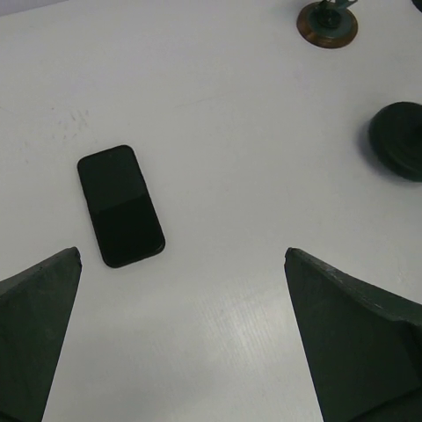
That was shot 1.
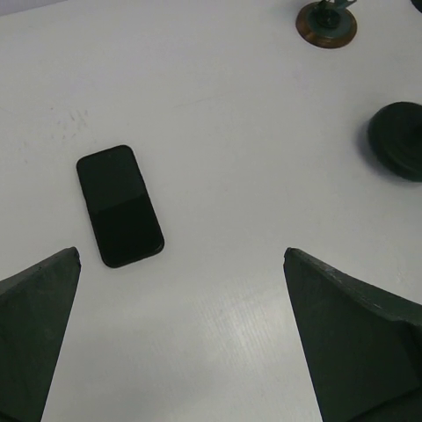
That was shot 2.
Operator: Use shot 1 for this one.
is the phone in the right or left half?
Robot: Left.
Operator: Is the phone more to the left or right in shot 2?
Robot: Left.
